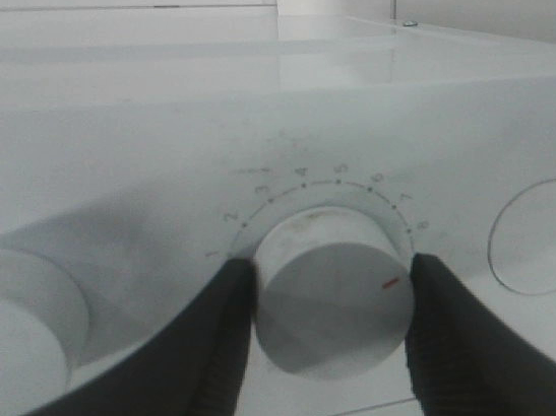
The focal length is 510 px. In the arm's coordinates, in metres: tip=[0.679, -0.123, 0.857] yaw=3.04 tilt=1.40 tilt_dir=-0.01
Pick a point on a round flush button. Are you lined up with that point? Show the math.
Round flush button: at (544, 234)
Spot straight below the gripper: (325, 295)
Gap right in the picture ~ -0.011 m, ignoring height (the point only appears right of the landing spot because of the viewpoint)
Gap up in the picture ~ 0.003 m
Picture right, in the arm's axes = (cos(yaw), sin(yaw)) = (cos(3.04), sin(3.04)) = (-0.995, 0.101)
Picture up, in the arm's axes = (-sin(yaw), cos(yaw)) = (-0.101, -0.995)
Move = gap right * picture right + gap up * picture up = -0.011 * (-0.995, 0.101) + 0.003 * (-0.101, -0.995) = (0.011, -0.004) m
Goal = tip + move = (0.679, -0.123) + (0.011, -0.004) = (0.690, -0.127) m
Length of the move = sqrt(0.011**2 + (-0.004)**2) = 0.012 m
Lined up (within 0.02 m)? 0.012 < 0.02, so yes
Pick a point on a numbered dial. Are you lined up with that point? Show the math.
Numbered dial: at (326, 331)
Spot straight below the gripper: (325, 295)
Gap right in the picture ~ 0.010 m
Gap up in the picture ~ -0.001 m
Picture right, in the arm's axes = (cos(yaw), sin(yaw)) = (cos(3.04), sin(3.04)) = (-0.995, 0.101)
Picture up, in the arm's axes = (-sin(yaw), cos(yaw)) = (-0.101, -0.995)
Move = gap right * picture right + gap up * picture up = 0.010 * (-0.995, 0.101) + (-0.001) * (-0.101, -0.995) = (-0.010, 0.002) m
Goal = tip + move = (0.679, -0.123) + (-0.010, 0.002) = (0.669, -0.121) m
Length of the move = sqrt((-0.010)**2 + 0.002**2) = 0.010 m
Lined up (within 0.02 m)? 0.010 < 0.02, so yes
